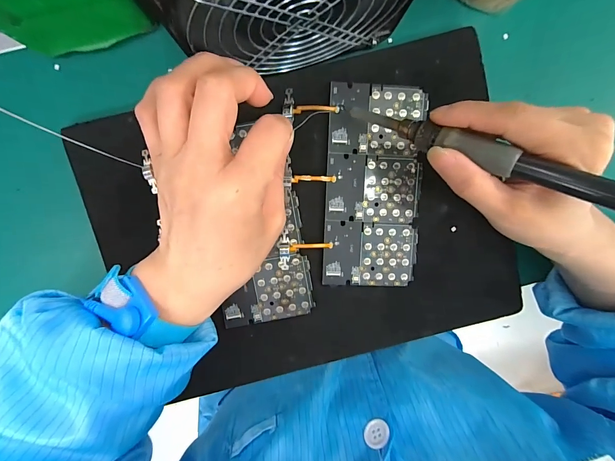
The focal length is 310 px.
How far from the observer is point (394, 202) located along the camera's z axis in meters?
0.26

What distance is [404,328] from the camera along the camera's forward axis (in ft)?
0.92

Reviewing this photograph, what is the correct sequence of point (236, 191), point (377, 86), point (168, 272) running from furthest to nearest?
point (377, 86)
point (168, 272)
point (236, 191)

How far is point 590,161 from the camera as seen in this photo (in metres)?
0.15

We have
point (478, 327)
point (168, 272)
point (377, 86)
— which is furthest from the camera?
point (478, 327)

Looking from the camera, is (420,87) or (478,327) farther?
(478,327)

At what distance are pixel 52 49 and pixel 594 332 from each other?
1.562 feet

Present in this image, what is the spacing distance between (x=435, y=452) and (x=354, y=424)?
2.35 inches

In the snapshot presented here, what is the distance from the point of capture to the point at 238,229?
159mm

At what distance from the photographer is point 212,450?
0.806ft

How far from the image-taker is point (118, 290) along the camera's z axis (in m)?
0.18

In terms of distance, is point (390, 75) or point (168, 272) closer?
point (168, 272)

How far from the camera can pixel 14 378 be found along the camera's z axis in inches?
7.00

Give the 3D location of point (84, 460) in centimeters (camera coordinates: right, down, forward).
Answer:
(-13.3, 13.7, 18.4)

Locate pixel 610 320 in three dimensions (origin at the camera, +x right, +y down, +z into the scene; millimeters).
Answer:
(226, 67, 230)

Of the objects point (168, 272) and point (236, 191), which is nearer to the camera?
point (236, 191)

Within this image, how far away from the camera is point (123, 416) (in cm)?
18.6

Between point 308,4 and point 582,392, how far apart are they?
348 mm

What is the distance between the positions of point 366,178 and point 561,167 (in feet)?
0.43

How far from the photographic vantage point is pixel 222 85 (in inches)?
5.54

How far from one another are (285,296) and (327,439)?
11.2 centimetres

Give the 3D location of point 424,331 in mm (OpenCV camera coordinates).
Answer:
(106, 91, 281)

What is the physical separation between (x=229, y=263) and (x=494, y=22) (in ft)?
1.96
